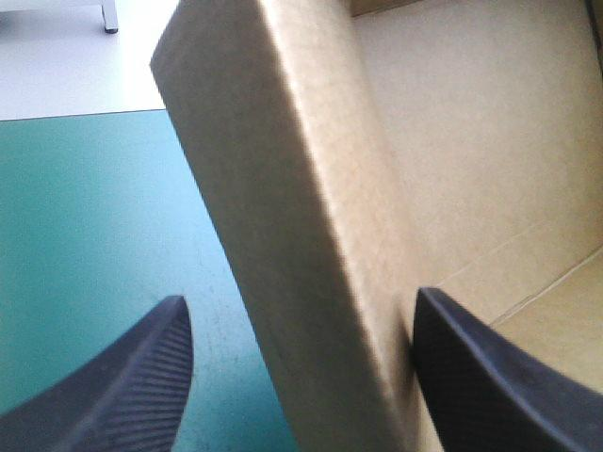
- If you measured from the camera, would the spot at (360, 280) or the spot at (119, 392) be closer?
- The spot at (119, 392)
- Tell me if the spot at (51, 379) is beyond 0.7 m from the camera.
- Nope
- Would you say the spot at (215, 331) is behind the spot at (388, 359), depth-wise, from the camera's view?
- Yep
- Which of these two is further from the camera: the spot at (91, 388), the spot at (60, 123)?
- The spot at (60, 123)
